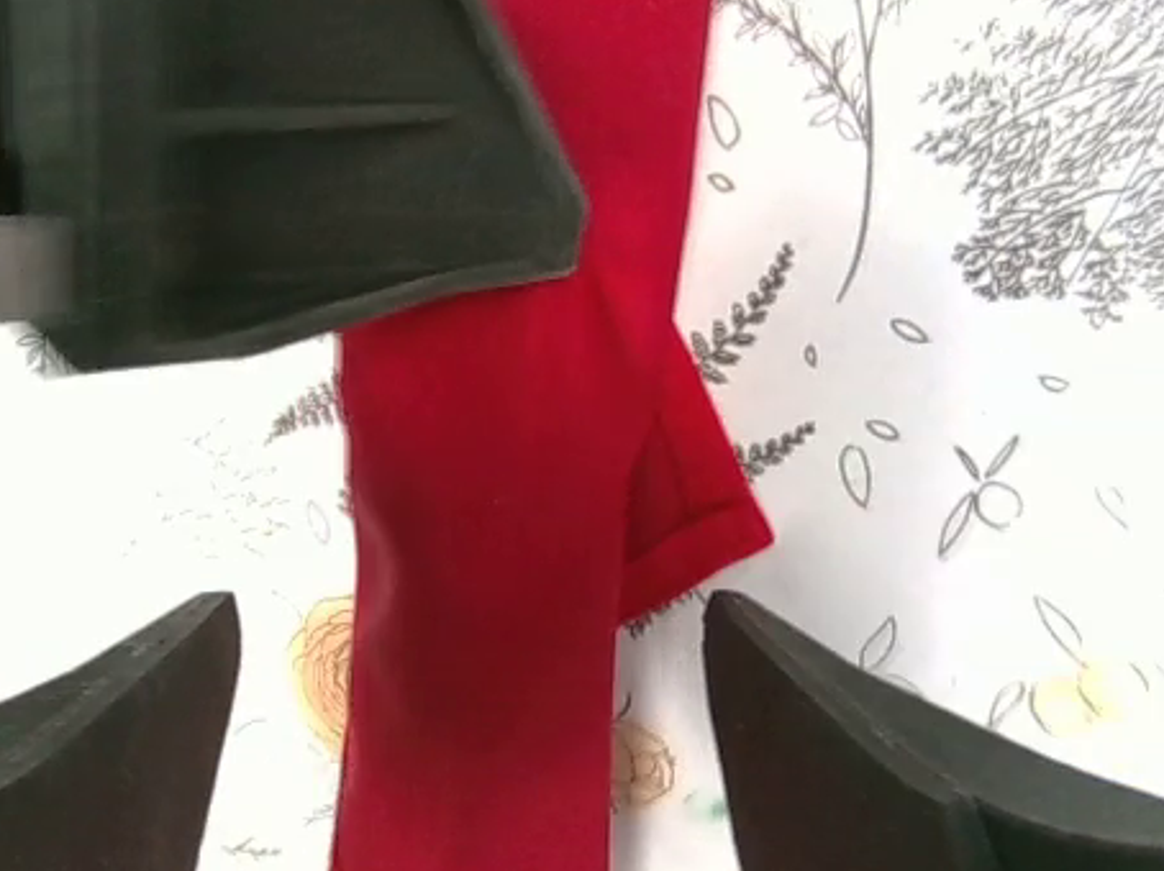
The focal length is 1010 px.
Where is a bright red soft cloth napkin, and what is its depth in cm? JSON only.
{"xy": [547, 482], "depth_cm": 15.0}
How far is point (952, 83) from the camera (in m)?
0.144
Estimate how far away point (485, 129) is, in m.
0.129
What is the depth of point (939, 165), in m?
0.147
